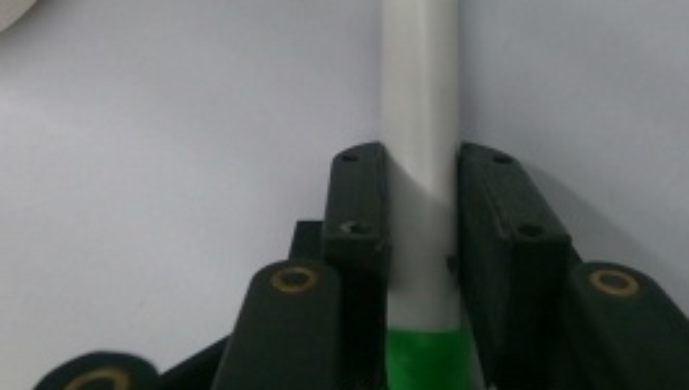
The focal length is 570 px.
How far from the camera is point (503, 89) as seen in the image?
11.5 centimetres

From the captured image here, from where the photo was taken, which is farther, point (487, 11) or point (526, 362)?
point (487, 11)

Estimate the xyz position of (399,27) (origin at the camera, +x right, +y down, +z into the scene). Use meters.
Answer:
(0.009, -0.028, 0.092)

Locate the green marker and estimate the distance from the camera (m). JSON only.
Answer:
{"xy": [419, 81], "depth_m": 0.091}

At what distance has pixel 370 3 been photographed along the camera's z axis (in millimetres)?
121

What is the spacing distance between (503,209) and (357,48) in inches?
2.31

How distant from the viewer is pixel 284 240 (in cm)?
11.9

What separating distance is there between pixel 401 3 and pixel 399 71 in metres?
0.012

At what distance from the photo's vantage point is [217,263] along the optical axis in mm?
121

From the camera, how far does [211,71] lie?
4.95 inches

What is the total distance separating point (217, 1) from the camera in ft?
0.417

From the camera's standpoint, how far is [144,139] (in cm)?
12.7

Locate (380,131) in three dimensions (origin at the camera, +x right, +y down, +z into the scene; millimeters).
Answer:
(6, -11, 98)

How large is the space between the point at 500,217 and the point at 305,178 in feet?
0.175

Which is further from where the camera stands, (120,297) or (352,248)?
(120,297)

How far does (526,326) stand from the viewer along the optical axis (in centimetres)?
7.4

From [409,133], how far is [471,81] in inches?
1.24

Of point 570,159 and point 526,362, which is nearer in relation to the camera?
point 526,362
